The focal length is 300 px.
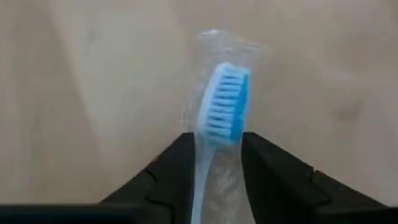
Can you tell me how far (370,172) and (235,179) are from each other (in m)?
0.055

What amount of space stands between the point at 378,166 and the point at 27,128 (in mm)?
137

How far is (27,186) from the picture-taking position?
10.7 cm

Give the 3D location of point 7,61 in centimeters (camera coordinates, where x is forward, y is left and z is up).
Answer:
(11.3, 7.6, 2.0)

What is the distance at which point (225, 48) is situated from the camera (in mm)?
123

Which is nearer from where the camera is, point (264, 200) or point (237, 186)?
point (264, 200)

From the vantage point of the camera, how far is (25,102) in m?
0.112

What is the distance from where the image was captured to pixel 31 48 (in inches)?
4.52

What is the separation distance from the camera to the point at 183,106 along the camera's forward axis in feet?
0.387

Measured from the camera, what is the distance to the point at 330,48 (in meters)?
0.128

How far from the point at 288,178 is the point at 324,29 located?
84 millimetres

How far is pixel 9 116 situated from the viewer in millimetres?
110

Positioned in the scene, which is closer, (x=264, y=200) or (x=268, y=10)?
(x=264, y=200)

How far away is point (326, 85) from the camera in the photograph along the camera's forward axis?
4.94 inches

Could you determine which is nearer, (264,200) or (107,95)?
(264,200)

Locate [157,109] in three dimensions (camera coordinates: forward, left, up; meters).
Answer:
(0.117, 0.016, 0.001)

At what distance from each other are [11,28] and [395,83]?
16.1cm
